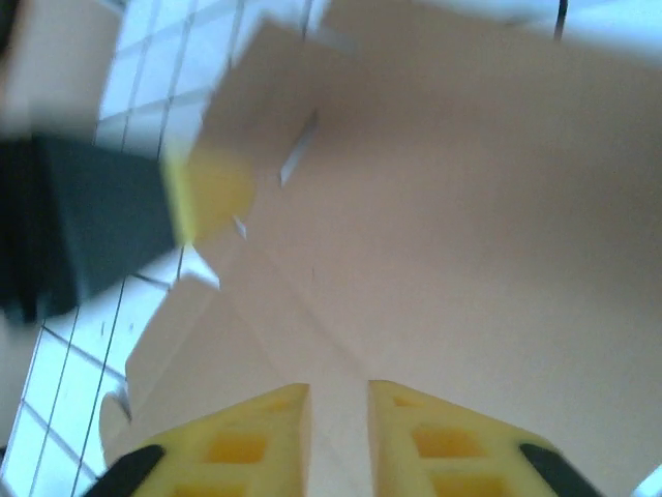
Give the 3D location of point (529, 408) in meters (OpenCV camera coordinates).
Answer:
(0.092, 0.072, 0.187)

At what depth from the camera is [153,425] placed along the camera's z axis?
14.10 inches

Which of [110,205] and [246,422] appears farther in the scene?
[110,205]

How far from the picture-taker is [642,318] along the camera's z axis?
169 millimetres

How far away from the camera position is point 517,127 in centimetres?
21.7

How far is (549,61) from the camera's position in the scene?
213mm

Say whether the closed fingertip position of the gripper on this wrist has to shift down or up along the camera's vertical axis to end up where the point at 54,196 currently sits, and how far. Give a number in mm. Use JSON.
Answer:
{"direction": "up", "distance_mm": 51}

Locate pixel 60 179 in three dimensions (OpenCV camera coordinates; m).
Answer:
(-0.078, -0.021, 0.117)

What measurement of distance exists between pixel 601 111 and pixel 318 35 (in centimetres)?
22.4

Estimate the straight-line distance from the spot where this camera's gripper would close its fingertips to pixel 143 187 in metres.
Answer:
0.087

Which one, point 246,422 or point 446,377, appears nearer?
point 246,422

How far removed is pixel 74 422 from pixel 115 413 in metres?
0.089

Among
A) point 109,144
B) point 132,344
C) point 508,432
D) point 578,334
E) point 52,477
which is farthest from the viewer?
point 52,477

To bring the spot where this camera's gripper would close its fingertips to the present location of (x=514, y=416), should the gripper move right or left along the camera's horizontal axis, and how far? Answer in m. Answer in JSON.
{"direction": "right", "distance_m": 0.084}

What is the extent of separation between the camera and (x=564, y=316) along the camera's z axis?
0.186m

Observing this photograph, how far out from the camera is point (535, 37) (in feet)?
0.722

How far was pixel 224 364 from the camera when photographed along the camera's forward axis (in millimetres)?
318

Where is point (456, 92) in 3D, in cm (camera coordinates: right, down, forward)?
(7.5, -9.6, 24.3)

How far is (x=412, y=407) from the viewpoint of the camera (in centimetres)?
7.7

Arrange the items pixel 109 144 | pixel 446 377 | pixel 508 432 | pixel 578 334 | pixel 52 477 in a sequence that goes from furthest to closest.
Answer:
1. pixel 52 477
2. pixel 446 377
3. pixel 578 334
4. pixel 109 144
5. pixel 508 432

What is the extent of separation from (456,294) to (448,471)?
0.170 meters

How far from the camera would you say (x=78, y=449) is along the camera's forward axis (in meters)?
0.431

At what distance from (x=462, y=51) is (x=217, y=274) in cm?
24.7

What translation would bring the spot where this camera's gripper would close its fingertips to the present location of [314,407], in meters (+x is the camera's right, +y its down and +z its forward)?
(-0.012, 0.064, 0.167)

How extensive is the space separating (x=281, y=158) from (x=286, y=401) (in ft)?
0.884

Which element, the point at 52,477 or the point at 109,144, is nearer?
the point at 109,144
